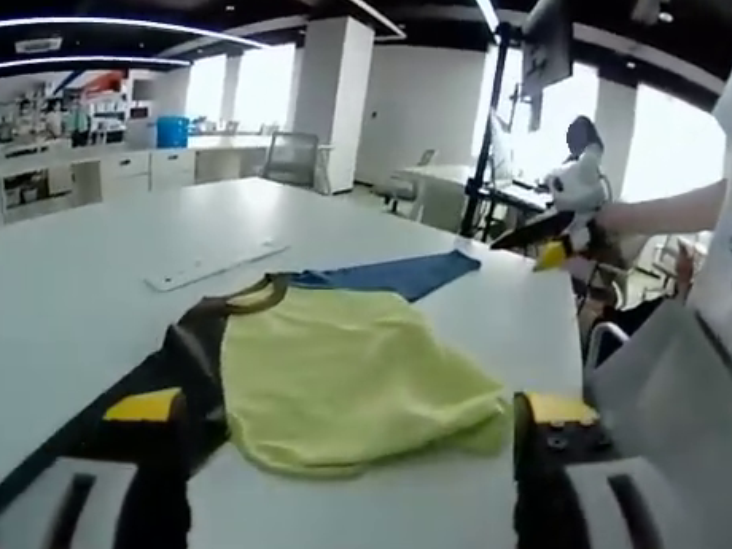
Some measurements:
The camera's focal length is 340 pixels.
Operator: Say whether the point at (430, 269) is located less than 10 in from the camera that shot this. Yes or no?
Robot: no
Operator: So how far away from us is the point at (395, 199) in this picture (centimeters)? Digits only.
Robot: 351.5
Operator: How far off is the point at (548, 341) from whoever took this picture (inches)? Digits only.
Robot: 18.7
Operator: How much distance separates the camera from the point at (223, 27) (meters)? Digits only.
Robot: 4.353
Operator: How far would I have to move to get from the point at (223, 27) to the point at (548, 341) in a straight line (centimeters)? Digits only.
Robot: 654.8
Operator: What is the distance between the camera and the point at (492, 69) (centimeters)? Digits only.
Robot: 419.0
